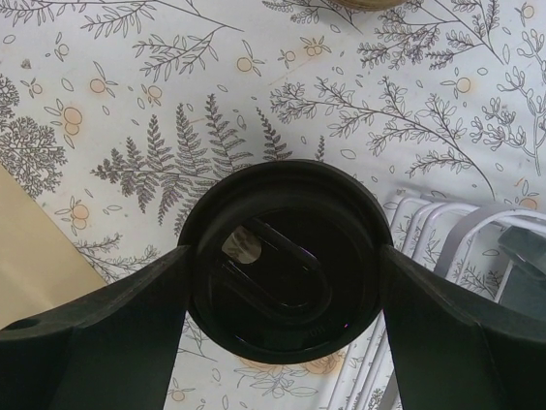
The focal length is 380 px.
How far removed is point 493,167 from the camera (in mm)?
241

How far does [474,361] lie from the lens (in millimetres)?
70

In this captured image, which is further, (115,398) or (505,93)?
(505,93)

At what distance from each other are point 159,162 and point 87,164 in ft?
0.15

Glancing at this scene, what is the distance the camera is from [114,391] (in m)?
0.08

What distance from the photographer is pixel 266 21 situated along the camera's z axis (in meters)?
0.22

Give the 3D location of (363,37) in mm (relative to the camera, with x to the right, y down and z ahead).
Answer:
(54, -99, 223)

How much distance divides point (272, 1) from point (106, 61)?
0.10 m

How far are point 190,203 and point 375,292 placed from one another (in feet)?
0.46

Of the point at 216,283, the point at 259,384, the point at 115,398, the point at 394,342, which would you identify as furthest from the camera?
the point at 259,384

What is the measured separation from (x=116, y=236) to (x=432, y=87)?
0.726ft

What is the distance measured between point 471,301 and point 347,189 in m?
0.07

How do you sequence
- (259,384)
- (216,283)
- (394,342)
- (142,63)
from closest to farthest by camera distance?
(394,342) < (216,283) < (142,63) < (259,384)

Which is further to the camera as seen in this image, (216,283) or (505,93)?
(505,93)

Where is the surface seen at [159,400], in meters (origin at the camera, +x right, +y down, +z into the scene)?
(-0.034, 0.058, 0.114)

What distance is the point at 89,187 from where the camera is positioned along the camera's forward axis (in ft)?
0.80

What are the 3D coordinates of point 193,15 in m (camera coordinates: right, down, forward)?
(-0.046, -0.109, 0.220)

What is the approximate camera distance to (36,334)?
0.213 ft

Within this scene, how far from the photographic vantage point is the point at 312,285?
0.475 feet

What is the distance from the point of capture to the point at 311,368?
276mm

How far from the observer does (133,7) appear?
0.719 ft

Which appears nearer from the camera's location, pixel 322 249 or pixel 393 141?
pixel 322 249

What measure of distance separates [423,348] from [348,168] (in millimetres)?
157
